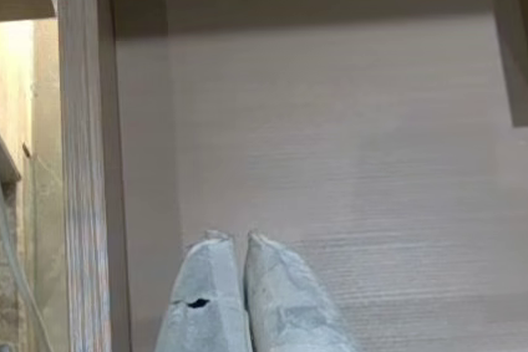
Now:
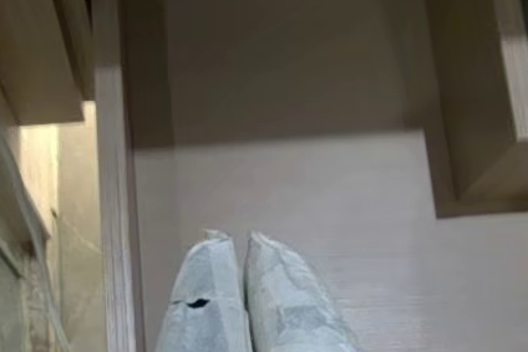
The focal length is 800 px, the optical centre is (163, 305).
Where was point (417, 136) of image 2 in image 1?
[486, 20]
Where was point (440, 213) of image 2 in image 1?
[518, 119]
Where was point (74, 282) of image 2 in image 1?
[50, 234]
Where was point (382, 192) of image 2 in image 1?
[441, 91]
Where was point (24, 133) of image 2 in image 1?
out of view
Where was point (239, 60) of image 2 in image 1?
out of view
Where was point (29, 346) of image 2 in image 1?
out of view
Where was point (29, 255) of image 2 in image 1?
out of view
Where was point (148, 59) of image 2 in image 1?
out of view
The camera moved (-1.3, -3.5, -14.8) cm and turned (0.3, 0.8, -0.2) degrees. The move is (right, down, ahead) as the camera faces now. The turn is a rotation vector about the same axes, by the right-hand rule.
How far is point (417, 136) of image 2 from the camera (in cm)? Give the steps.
Same point in image 1: (486, 20)
Lens distortion: small
With the camera's turn undone = (486, 20) rotated by (-0.3, -0.8, 0.2) degrees = (473, 27)
Disparity in y = 27 − 136 = -109 px
Pixels from centre = 27 − 305 = -278 px
Depth = (focal length × move down − pixels from centre × move ahead) ÷ disparity = (800 × (-3.5) − (-278) × (-14.8)) ÷ (-109) = (-2800 − 4114.4) ÷ (-109) = -6914.4 ÷ (-109) = 63.4 cm
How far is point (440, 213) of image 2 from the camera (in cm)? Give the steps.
Same point in image 1: (518, 119)
Lens distortion: small
With the camera's turn undone = (518, 119) rotated by (-0.3, -0.8, 0.2) degrees = (505, 126)
Disparity in y = 126 − 213 = -87 px
Pixels from centre = 126 − 305 = -179 px
Depth = (focal length × move down − pixels from centre × move ahead) ÷ disparity = (800 × (-3.5) − (-179) × (-14.8)) ÷ (-87) = (-2800 − 2649.2) ÷ (-87) = -5449.2 ÷ (-87) = 62.6 cm
